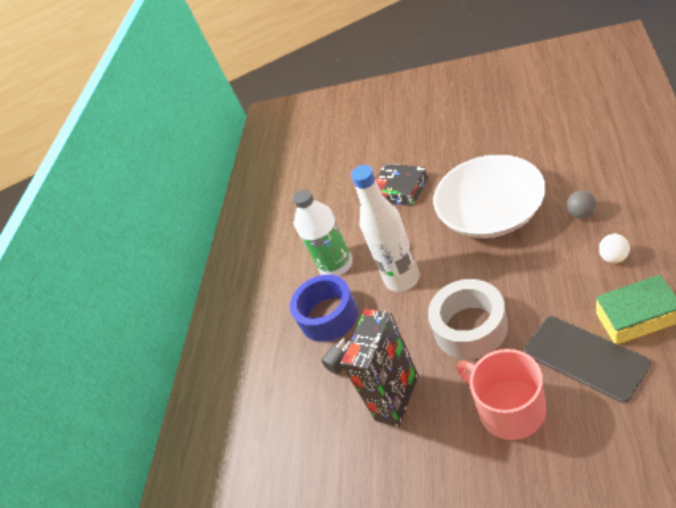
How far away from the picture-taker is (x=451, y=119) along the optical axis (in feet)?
4.154

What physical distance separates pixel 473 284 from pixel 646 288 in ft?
0.786

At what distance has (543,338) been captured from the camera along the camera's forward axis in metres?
0.860

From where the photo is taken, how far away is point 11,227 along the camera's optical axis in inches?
32.89

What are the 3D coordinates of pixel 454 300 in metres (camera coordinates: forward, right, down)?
(0.929, 0.175, 0.070)

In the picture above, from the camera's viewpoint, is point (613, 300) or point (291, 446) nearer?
point (613, 300)

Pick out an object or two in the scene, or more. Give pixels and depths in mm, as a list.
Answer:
- bowl [489, 196]: 1085 mm
- bottle [384, 234]: 917 mm
- box [381, 367]: 779 mm

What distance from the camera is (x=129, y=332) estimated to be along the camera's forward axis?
3.295ft

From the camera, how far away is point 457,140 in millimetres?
1217

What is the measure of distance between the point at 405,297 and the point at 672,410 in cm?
42.2

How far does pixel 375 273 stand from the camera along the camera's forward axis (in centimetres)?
105.6

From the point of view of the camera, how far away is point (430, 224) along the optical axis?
1090 mm

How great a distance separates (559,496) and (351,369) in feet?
0.964

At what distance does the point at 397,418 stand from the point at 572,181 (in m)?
0.517

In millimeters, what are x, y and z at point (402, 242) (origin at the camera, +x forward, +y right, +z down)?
(945, 98, -18)

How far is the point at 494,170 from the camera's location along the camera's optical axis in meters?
1.091

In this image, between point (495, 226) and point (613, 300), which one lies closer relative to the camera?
point (613, 300)

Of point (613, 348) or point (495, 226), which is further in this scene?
point (495, 226)
